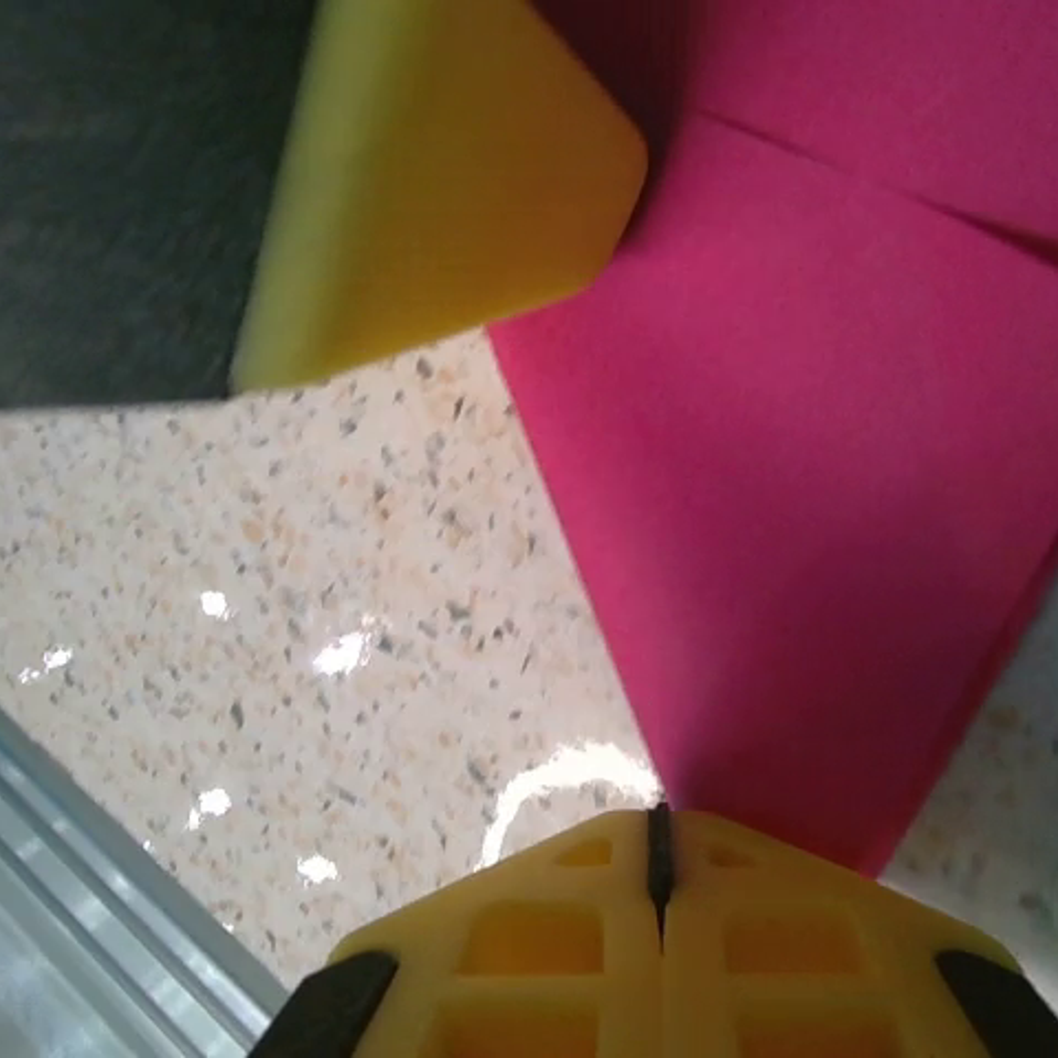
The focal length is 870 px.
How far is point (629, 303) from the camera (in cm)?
9.0
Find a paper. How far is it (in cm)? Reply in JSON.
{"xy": [821, 417], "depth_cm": 8.2}
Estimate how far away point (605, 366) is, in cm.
9.4
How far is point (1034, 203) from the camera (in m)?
0.068
